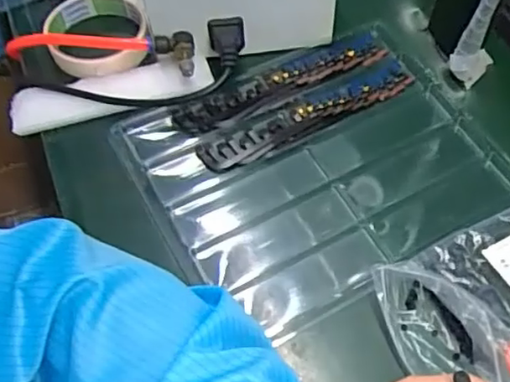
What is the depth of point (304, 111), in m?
0.49
